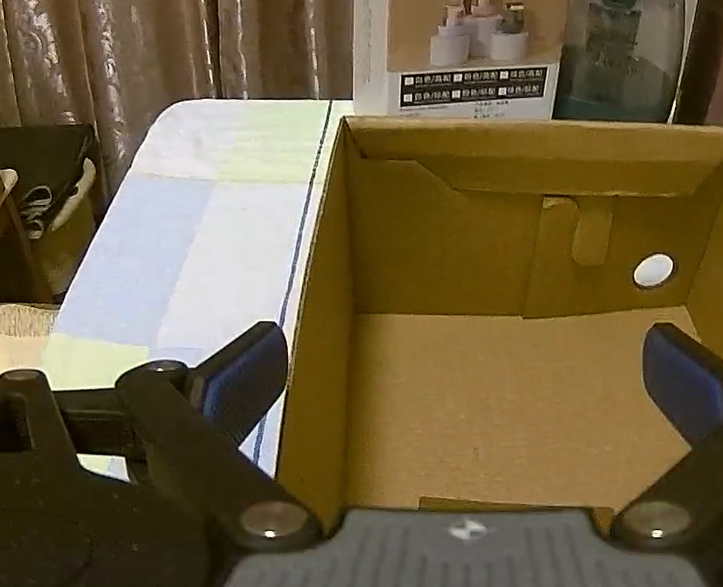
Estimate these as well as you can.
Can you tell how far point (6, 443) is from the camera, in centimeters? Roughly 8.6 cm.
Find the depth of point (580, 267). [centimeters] About 35.1 cm.
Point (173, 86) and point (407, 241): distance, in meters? roughly 1.274 m
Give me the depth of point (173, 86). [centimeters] 144.3 cm or so.
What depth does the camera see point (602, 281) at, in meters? 0.358 m or so.
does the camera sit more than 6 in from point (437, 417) yes
